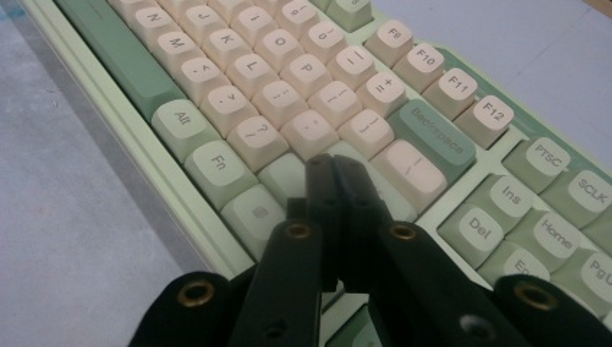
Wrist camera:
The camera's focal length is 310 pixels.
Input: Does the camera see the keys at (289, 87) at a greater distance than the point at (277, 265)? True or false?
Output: true
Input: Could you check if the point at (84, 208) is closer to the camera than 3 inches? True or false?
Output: false
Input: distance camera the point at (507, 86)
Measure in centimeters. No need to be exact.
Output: 21 centimeters
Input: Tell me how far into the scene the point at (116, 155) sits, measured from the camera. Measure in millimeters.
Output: 135 millimeters
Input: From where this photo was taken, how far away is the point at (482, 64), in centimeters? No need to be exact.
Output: 21 centimeters
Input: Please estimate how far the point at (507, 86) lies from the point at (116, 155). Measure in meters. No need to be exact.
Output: 0.23 meters
